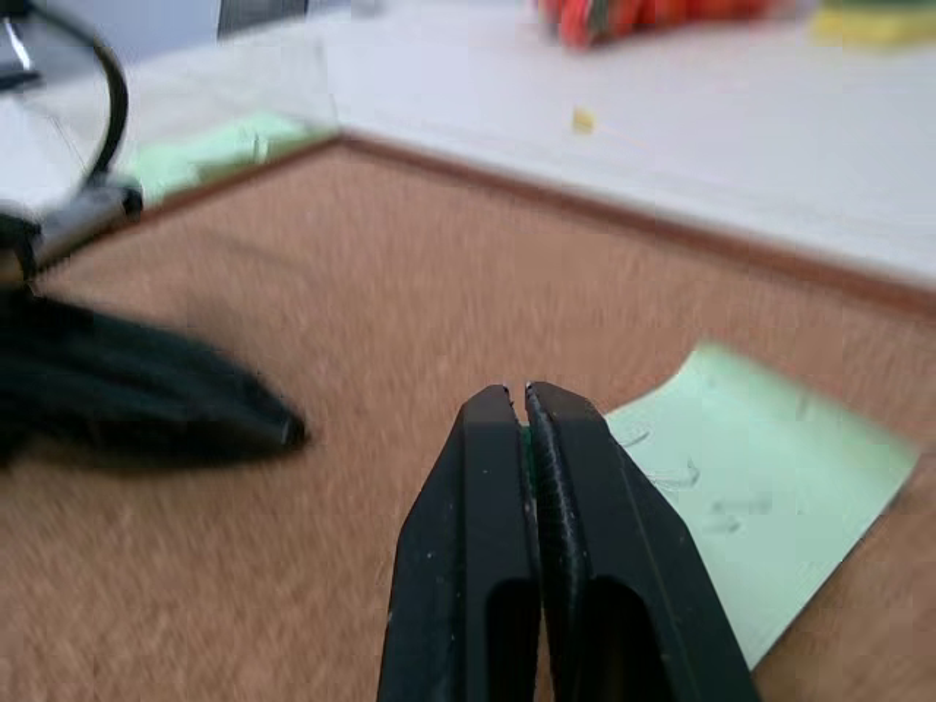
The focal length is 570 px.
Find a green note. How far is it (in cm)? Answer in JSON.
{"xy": [778, 478], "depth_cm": 12.1}
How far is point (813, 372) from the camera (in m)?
0.146
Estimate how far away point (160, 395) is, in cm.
13.2
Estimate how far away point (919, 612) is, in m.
0.099
